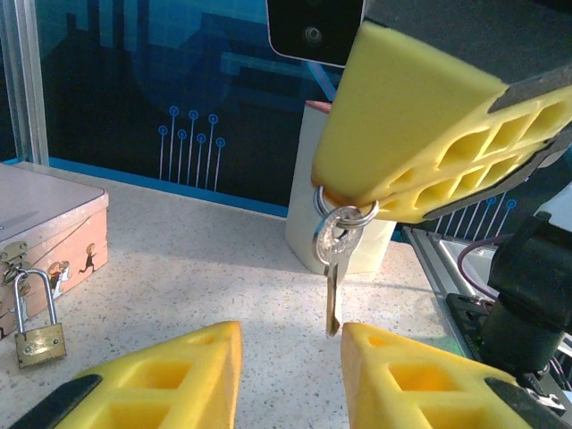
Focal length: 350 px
<question>If the key near <334, 246> were turned to face away from the padlock near <40, 344>, which way would it face in the image, right or left?</question>
<answer>Right.</answer>
<question>For the padlock near <40, 344> to have a larger x coordinate than the key near <334, 246>, which way must the x-axis increase across the image: right or left?</question>
<answer>Left.</answer>
